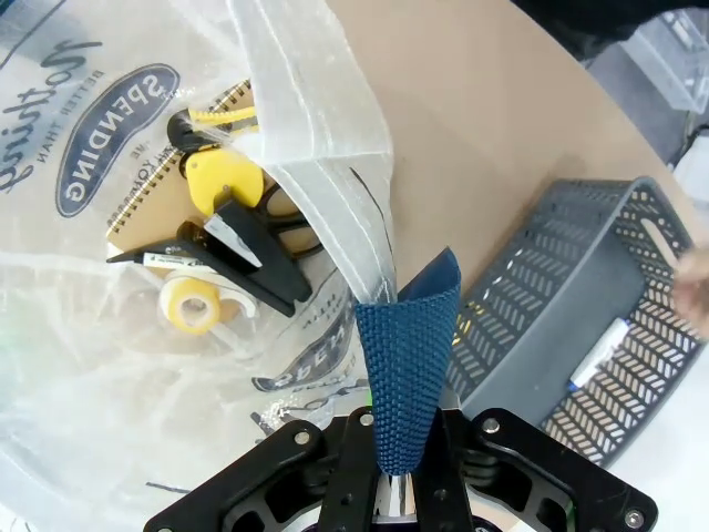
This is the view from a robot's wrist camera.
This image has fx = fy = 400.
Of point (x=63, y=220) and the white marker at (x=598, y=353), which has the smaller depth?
point (x=63, y=220)

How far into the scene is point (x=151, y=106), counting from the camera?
about 240 millimeters

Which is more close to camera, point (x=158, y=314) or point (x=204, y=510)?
point (x=204, y=510)

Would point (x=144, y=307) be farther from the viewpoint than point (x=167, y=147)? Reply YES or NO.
YES

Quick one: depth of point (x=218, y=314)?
about 320 millimeters

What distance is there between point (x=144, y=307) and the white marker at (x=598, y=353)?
about 503 millimeters

